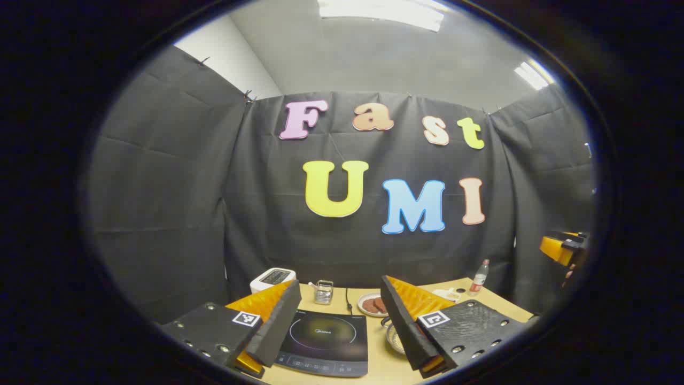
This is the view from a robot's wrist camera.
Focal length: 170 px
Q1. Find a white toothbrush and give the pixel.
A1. Not in view.

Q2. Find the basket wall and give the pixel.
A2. Basket wall not found.

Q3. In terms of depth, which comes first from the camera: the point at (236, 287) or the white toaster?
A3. white toaster

